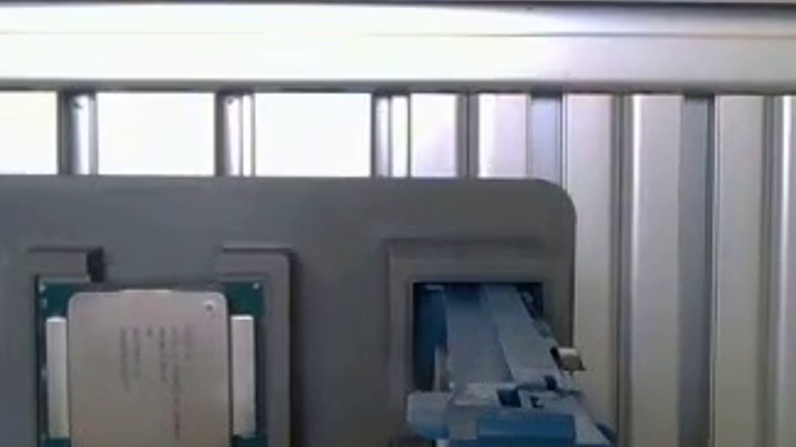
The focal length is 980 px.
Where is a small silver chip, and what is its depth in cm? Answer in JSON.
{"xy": [151, 349], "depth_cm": 22.6}
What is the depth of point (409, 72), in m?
0.249
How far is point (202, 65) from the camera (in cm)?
24.6
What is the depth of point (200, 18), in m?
0.246
